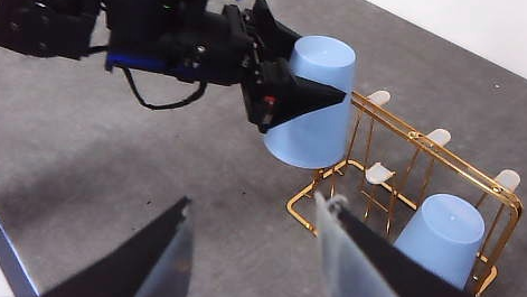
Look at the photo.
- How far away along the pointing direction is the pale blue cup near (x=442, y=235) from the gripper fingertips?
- 10.4 inches
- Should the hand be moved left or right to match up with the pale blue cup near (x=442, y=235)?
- Right
